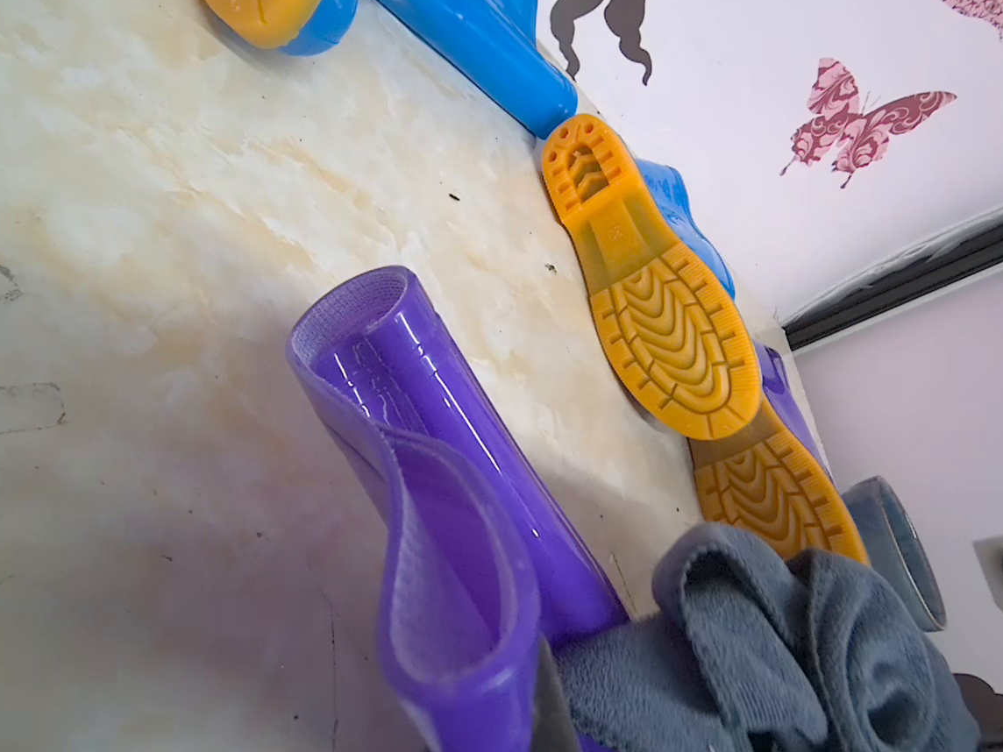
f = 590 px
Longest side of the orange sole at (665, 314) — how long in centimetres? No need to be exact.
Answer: ~23 cm
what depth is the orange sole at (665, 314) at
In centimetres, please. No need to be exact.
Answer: ~39 cm
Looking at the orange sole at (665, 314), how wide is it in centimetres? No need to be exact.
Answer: ~8 cm
